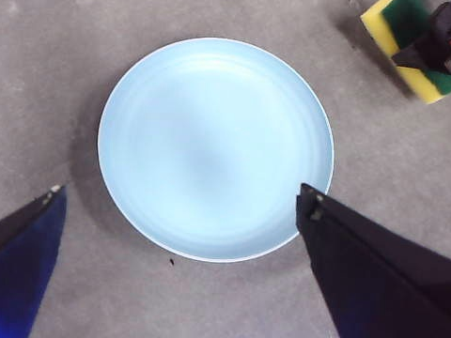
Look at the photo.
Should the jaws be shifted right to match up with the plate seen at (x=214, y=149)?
Yes.
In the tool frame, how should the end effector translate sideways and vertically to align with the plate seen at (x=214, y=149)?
Right by 0.029m, then down by 0.092m.
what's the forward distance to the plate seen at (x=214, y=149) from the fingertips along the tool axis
0.231m.
